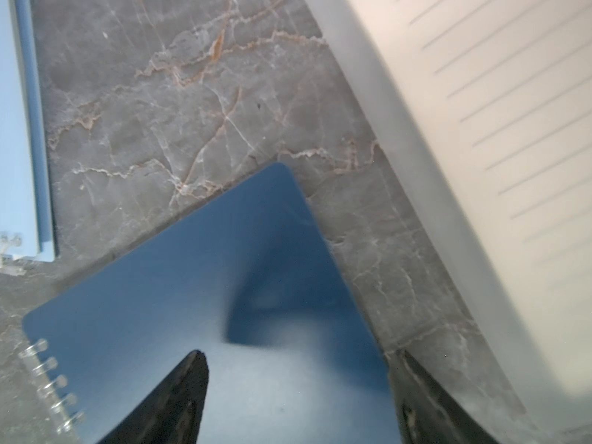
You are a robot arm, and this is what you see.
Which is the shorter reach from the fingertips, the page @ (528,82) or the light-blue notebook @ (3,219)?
The page.
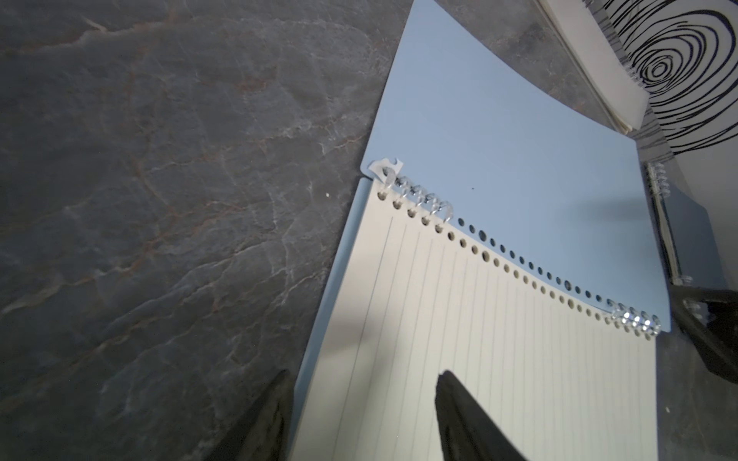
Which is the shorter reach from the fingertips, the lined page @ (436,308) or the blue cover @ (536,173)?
The lined page.
